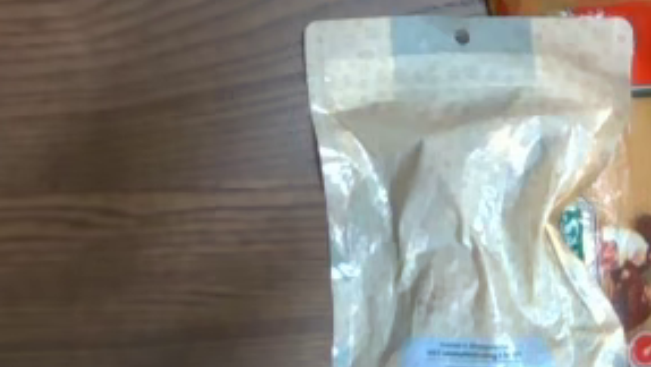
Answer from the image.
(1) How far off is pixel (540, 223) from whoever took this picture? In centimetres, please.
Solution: 34.1 centimetres.
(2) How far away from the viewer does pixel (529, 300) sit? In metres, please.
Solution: 0.347 metres.
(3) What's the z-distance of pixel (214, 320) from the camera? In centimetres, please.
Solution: 38.7 centimetres.
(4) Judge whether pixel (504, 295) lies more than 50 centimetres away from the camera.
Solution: No.
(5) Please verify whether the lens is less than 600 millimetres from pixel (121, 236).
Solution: Yes.
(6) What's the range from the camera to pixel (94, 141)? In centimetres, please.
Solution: 37.7 centimetres.
